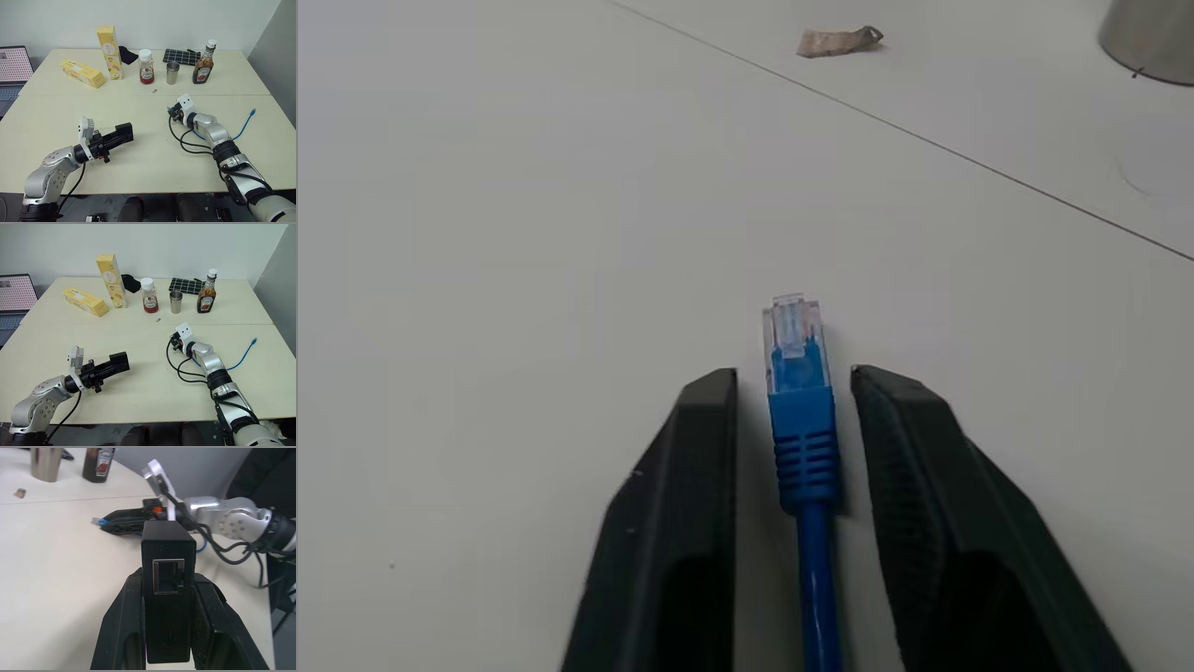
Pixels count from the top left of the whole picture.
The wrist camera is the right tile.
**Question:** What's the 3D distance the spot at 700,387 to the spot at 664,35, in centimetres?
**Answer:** approx 15.4 cm

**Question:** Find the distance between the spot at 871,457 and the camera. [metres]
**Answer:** Roughly 0.087 m from the viewpoint.

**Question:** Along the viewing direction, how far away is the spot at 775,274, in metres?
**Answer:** Roughly 0.123 m from the viewpoint.

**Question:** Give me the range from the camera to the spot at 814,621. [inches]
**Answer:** About 3.1 in.

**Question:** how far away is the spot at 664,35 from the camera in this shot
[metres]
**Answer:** Approximately 0.192 m.

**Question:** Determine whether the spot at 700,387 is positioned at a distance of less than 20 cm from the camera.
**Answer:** yes

